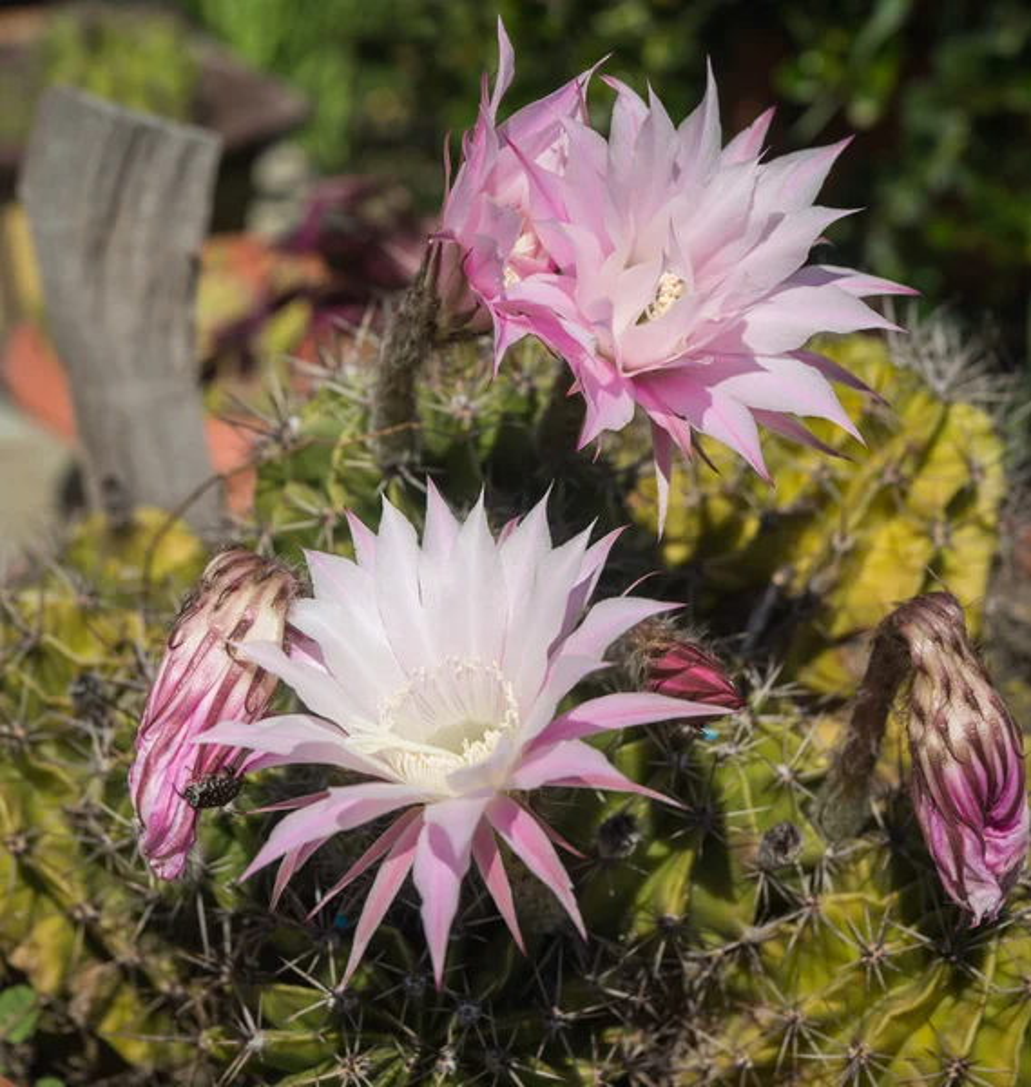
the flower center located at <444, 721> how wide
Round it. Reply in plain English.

Approximately 3 centimeters.

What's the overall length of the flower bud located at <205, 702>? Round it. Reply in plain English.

Estimated 7 centimeters.

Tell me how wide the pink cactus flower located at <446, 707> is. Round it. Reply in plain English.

Approximately 10 centimeters.

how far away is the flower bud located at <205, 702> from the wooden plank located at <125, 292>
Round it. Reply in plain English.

Around 34 centimeters.

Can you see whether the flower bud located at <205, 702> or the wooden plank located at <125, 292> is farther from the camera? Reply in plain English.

That would be the wooden plank.

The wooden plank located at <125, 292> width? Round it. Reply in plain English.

5 centimeters

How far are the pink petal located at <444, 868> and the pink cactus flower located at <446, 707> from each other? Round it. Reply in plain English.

Around 6 centimeters, point to point.

